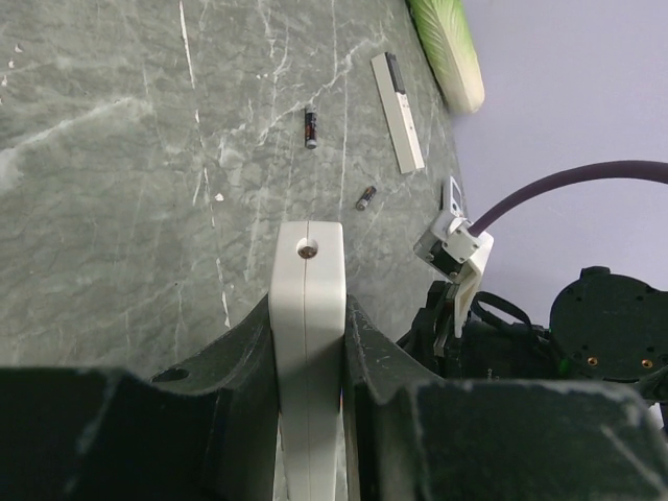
The battery at (370,192) is located 12.1 in from the end effector's fingertips.
